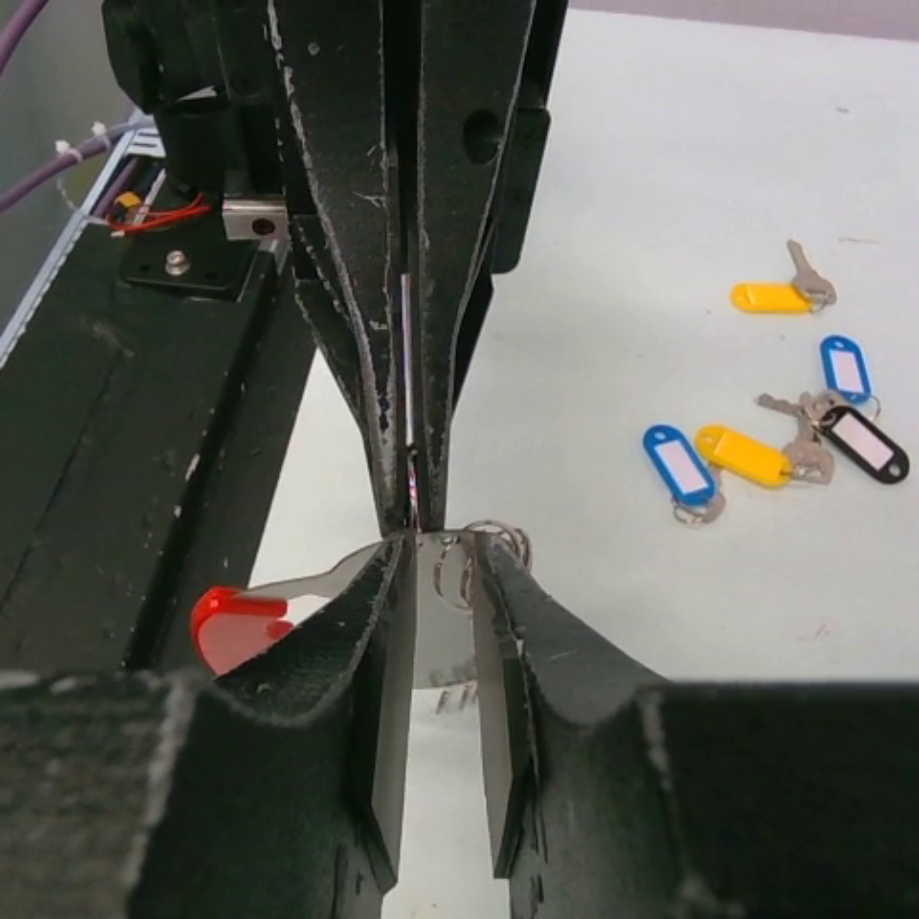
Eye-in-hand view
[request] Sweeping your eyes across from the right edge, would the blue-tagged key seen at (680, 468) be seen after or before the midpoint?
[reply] Before
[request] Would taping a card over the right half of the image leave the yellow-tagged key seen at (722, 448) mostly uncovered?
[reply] No
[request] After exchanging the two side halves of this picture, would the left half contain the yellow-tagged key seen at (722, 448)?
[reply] Yes
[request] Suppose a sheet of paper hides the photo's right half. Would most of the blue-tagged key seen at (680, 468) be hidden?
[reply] Yes
